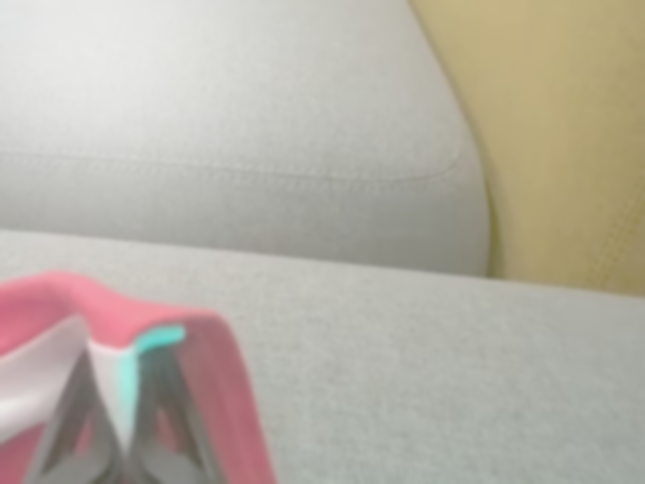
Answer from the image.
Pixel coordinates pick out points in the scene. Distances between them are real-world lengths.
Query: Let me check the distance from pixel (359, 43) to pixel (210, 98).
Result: Straight line: 167 mm.
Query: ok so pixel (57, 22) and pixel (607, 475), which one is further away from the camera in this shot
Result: I think pixel (57, 22).
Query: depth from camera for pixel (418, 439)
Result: Close to 215 mm.
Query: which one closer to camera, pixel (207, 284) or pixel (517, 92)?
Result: Pixel (207, 284) is in front.
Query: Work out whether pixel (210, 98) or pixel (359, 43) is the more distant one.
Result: That would be pixel (359, 43).
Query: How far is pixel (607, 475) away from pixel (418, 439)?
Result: It comes to 52 mm.
